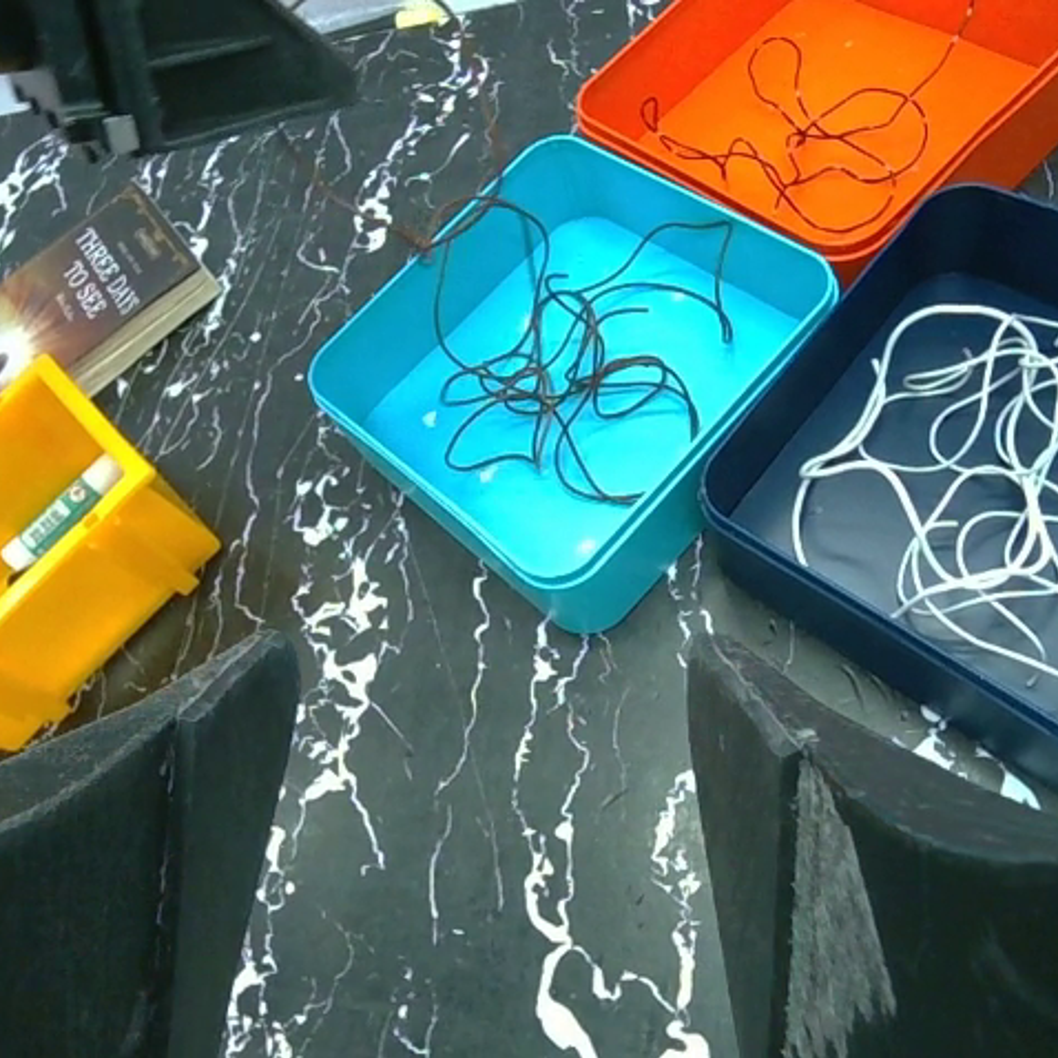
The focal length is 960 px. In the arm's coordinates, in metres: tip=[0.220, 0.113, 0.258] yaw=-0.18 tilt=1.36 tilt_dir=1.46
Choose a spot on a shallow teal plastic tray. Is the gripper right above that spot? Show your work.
Shallow teal plastic tray: pixel (386, 392)
Where the gripper would land: (715, 877)
Gap right in the image ≈ -0.146 m
Gap up in the image ≈ 0.251 m
Image right, in the arm's axes = (cos(yaw), sin(yaw)) = (cos(-0.18), sin(-0.18)) = (0.984, -0.179)
Image up, in the arm's axes = (-sin(yaw), cos(yaw)) = (0.179, 0.984)
Move = gap right × image right + gap up × image up = -0.146 × (0.984, -0.179) + 0.251 × (0.179, 0.984) = (-0.099, 0.273) m
New position = tip + move = (0.220, 0.113) + (-0.099, 0.273) = (0.121, 0.386) m
Length of the move = √((-0.099)² + 0.273²) = 0.290 m
Lined up (within 0.02 m)? 0.290 ≥ 0.02, so no
